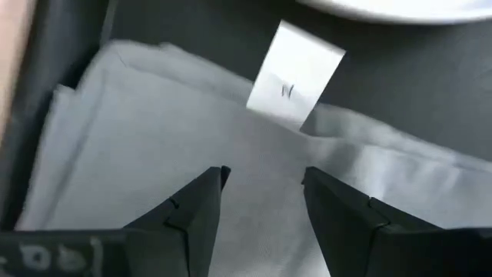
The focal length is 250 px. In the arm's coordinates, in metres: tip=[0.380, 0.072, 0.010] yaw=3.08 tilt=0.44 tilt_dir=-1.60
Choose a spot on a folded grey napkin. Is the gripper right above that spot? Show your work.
Folded grey napkin: at (154, 154)
Where the gripper would land: (264, 177)
Gap right in the image ≈ -0.058 m
Gap up in the image ≈ 0.012 m
Image right, in the arm's axes = (cos(yaw), sin(yaw)) = (cos(3.08), sin(3.08)) = (-0.998, 0.062)
Image up, in the arm's axes = (-sin(yaw), cos(yaw)) = (-0.062, -0.998)
Move = gap right · image right + gap up · image up = -0.058 · (-0.998, 0.062) + 0.012 · (-0.062, -0.998) = (0.057, -0.016) m
New position = tip + move = (0.380, 0.072) + (0.057, -0.016) = (0.437, 0.056) m
Length of the move = √(0.057² + (-0.016)²) = 0.059 m
Lined up (within 0.02 m)? 0.059 ≥ 0.02, so no
